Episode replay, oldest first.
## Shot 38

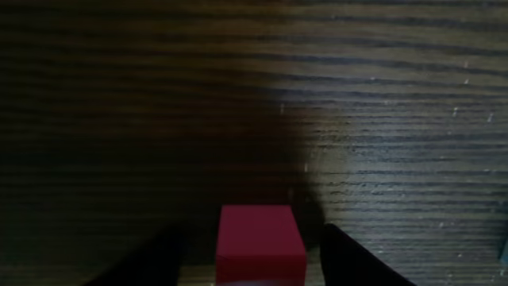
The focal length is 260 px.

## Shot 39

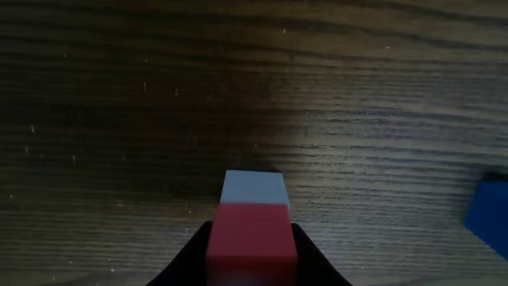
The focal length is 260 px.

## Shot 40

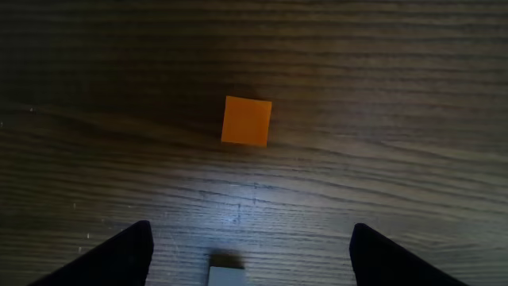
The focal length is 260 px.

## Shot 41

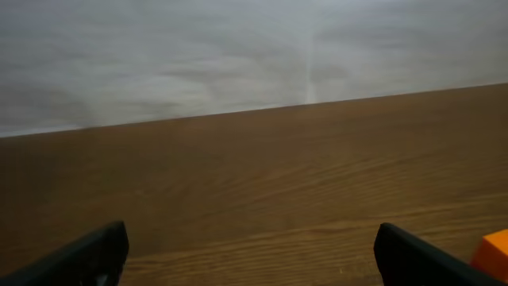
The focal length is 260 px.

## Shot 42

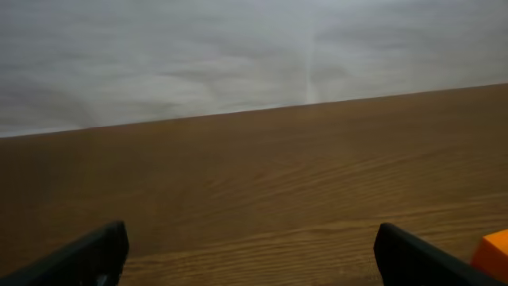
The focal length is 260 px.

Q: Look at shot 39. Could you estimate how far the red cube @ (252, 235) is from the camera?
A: around 7.8 cm
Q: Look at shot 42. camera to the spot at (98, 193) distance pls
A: around 39.8 cm
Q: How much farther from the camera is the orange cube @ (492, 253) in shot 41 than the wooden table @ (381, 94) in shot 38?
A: 12.2 cm
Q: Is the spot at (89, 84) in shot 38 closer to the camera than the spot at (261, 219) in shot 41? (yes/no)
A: yes
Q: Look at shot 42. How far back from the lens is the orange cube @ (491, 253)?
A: around 21.0 cm
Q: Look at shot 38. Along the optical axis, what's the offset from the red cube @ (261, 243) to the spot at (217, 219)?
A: around 2.2 cm
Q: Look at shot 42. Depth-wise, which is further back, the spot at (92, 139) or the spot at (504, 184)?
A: the spot at (92, 139)
